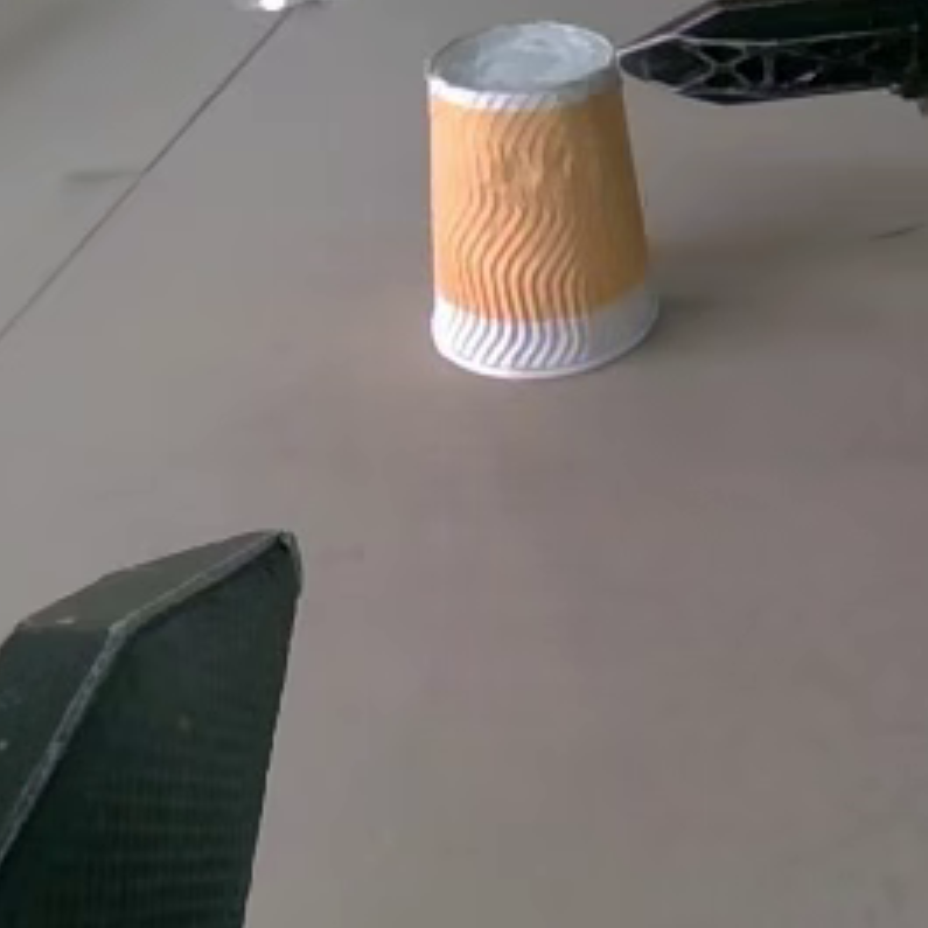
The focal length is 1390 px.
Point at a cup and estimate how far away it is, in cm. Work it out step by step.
Pixel: (541, 222)
Endpoints: (540, 22), (545, 376)
Size in the image = sqrt((545 - 540)^2 + (376 - 22)^2) = 354 px
True size ≈ 9.9 cm
Distance = focal length * true size / size in the image = 1390 * 9.9 / 354 = 38.9 cm
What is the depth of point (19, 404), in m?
0.39
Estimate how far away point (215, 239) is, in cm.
46.3
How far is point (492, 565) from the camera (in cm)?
33.3
